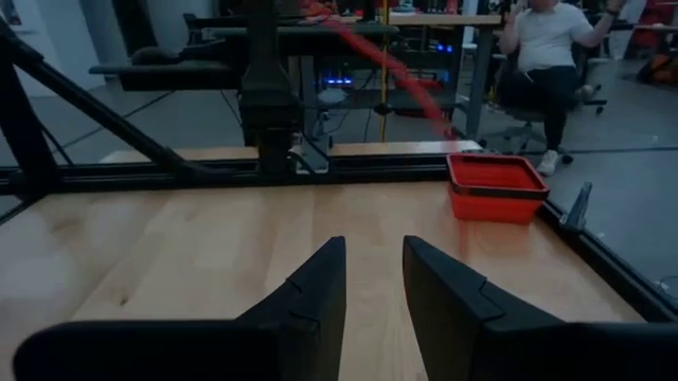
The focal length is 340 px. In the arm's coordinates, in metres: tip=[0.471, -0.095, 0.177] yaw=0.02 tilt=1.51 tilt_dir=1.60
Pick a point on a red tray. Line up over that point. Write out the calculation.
Red tray: at (498, 197)
Going straight down, the gripper lands: below the image
Gap right in the image ≈ 0.178 m
Gap up in the image ≈ 0.285 m
Image right, in the arm's axes = (cos(yaw), sin(yaw)) = (cos(0.02), sin(0.02)) = (1.000, 0.020)
Image up, in the arm's axes = (-sin(yaw), cos(yaw)) = (-0.020, 1.000)
Move = gap right × image right + gap up × image up = 0.178 × (1.000, 0.020) + 0.285 × (-0.020, 1.000) = (0.172, 0.289) m
Goal = tip + move = (0.471, -0.095) + (0.172, 0.289) = (0.643, 0.194) m
Length of the move = √(0.172² + 0.289²) = 0.336 m
Lined up already (within 0.02 m)? 0.336 ≥ 0.02, so no
